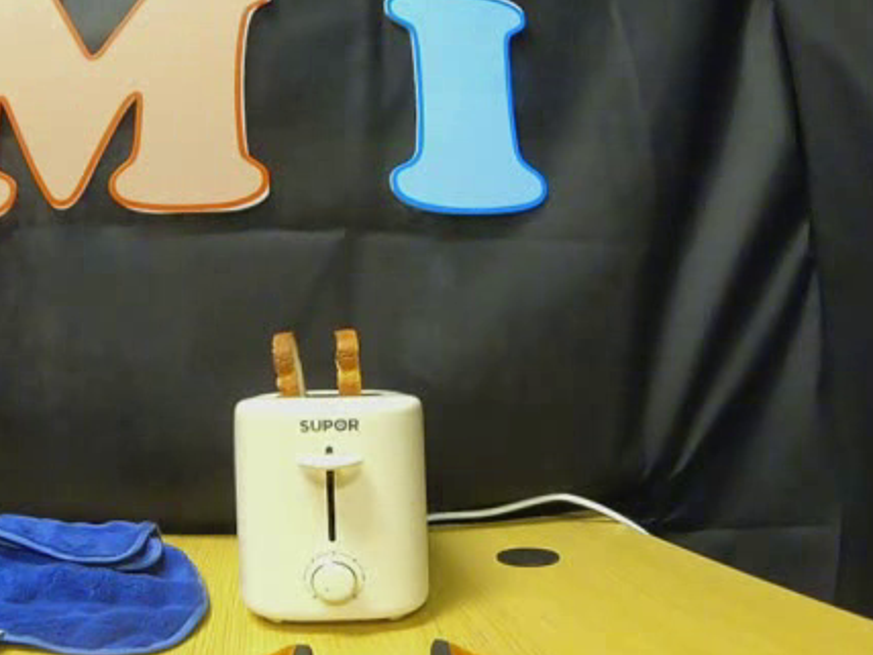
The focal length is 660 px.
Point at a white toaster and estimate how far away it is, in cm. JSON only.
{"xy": [327, 449], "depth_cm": 44.2}
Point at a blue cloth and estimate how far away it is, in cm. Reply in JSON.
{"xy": [82, 586], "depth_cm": 45.9}
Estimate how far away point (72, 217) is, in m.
0.628
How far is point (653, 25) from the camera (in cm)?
71.1
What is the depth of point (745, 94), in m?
0.683
